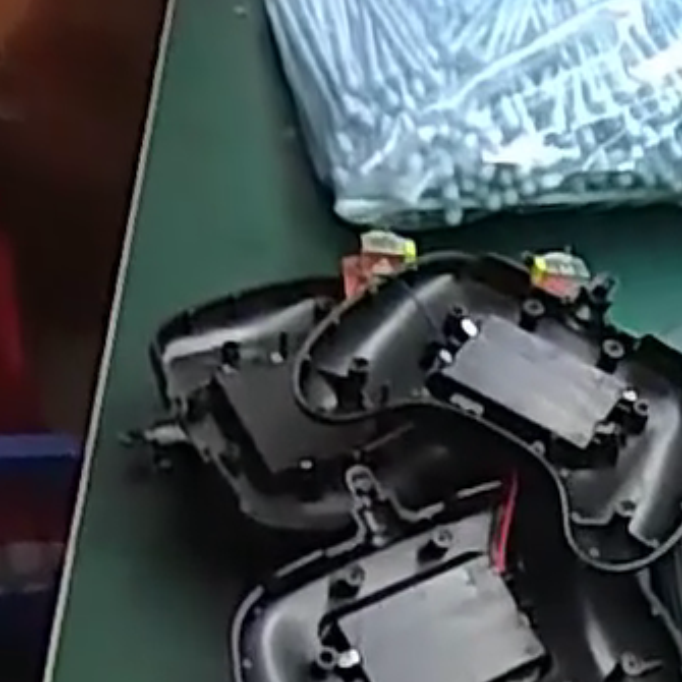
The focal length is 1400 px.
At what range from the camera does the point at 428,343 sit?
1.443 ft

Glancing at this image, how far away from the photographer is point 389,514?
40.8cm

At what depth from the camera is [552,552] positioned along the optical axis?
0.407m

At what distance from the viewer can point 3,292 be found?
1787mm

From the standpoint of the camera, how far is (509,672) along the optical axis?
0.388m

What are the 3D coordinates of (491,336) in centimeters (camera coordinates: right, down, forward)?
(4.9, -0.1, 45.1)

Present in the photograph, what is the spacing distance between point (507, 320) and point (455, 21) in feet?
0.847

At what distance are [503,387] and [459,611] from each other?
0.075 metres

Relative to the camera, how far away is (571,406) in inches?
16.72

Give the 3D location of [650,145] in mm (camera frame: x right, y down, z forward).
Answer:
(126, -80, 560)

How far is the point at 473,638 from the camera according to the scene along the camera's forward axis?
0.390 metres

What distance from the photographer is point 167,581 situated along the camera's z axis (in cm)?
43.1

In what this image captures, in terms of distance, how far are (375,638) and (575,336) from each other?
13.0 cm

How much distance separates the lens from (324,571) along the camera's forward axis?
1.305 feet

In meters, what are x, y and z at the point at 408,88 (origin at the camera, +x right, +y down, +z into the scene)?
(0.030, -0.108, 0.605)

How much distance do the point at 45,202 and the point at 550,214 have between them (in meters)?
1.261

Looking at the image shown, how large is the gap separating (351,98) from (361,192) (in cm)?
8.5

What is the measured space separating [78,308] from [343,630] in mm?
1409
